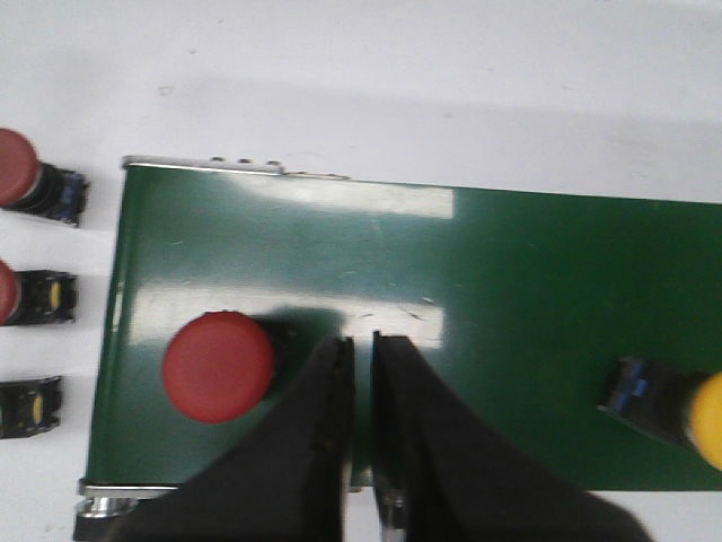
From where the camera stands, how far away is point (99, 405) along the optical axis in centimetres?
25.3

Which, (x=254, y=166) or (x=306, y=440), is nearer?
(x=306, y=440)

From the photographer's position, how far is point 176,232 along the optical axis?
0.871 feet

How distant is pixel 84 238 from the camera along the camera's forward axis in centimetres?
32.5

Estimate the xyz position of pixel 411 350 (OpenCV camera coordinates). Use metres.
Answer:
(0.010, 0.021, 0.112)

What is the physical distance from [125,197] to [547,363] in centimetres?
22.0

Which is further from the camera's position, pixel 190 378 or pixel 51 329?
pixel 51 329

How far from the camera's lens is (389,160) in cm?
34.7

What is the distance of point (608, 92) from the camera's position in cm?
36.7

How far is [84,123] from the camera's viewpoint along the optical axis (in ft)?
1.102

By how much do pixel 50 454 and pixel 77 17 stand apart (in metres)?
0.261

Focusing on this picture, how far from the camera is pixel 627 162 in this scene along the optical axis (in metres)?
0.359

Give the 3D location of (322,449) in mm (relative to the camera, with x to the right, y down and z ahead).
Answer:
(-5, 27, 72)

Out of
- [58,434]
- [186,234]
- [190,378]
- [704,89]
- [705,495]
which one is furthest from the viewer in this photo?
[704,89]

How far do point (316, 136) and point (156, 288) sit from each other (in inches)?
5.52

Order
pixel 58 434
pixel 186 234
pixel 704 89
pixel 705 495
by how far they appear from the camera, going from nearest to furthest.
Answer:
pixel 186 234 < pixel 58 434 < pixel 705 495 < pixel 704 89

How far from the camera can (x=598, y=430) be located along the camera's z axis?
270 mm

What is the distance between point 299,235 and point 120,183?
0.435ft

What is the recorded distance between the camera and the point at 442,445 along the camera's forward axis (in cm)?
7.2

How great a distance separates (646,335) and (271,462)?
260mm

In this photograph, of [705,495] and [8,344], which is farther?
[705,495]

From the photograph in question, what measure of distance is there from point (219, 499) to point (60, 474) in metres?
0.312

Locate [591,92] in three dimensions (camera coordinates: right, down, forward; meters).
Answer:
(0.151, -0.101, 0.366)
